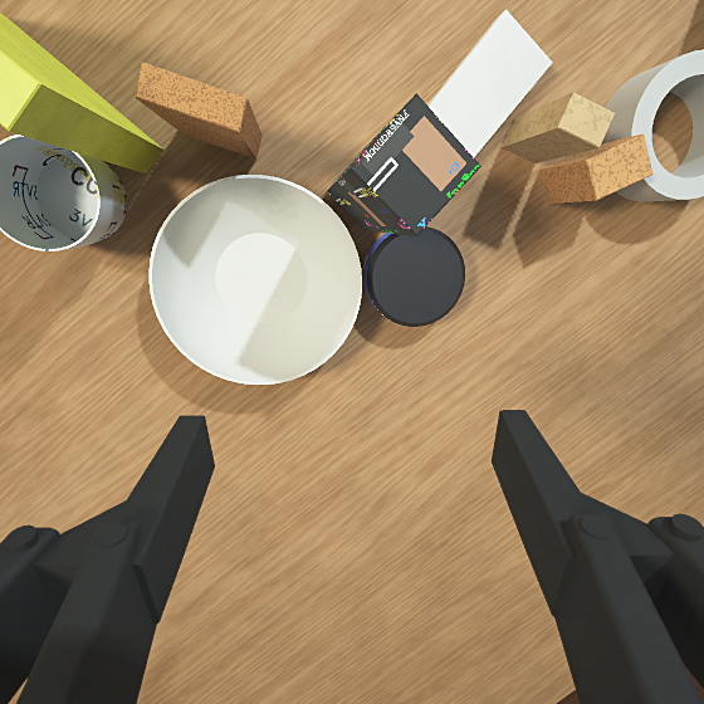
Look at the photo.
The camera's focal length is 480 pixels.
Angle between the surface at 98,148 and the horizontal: 90°
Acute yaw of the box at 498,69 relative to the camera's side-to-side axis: 50°
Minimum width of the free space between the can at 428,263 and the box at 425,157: 13mm
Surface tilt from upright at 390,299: 90°
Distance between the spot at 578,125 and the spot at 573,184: 65mm
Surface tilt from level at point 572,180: 90°
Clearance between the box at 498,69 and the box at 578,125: 9mm
